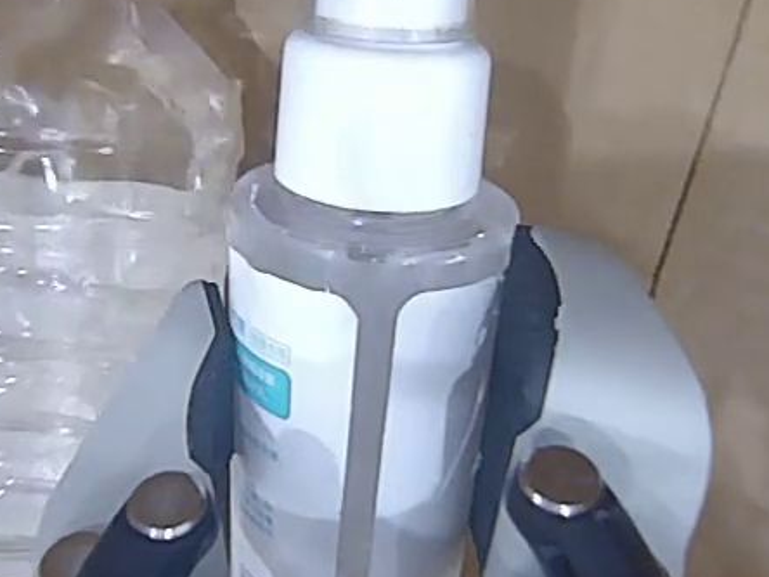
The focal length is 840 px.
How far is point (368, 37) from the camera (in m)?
0.094
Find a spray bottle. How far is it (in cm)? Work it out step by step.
Position in the image: (369, 248)
Edges: (229, 234), (499, 276)
Span in the image = √((499 - 229)² + (276 - 234)²) = 273 px
Actual span ≈ 3.3 cm
Depth = focal length · actual span / span in the image = 840 · 3.3 / 273 = 10.2 cm
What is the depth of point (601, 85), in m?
0.138
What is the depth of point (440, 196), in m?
0.099
